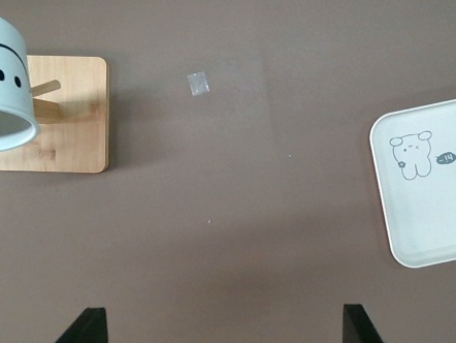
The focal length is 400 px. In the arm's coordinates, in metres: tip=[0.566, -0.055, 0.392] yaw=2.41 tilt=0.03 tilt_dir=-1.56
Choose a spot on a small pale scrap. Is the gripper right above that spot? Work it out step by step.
Small pale scrap: pixel (198, 82)
Spot straight below the gripper: (252, 190)
Gap right in the image ≈ -0.071 m
Gap up in the image ≈ 0.150 m
Image right, in the arm's axes = (cos(yaw), sin(yaw)) = (cos(2.41), sin(2.41)) = (-0.744, 0.668)
Image up, in the arm's axes = (-sin(yaw), cos(yaw)) = (-0.668, -0.744)
Move = gap right × image right + gap up × image up = -0.071 × (-0.744, 0.668) + 0.150 × (-0.668, -0.744) = (-0.047, -0.159) m
Target = tip + move = (0.566, -0.055) + (-0.047, -0.159) = (0.519, -0.214) m
Distance to move = √((-0.047)² + (-0.159)²) = 0.166 m
Lined up (within 0.02 m)? 0.166 ≥ 0.02, so no
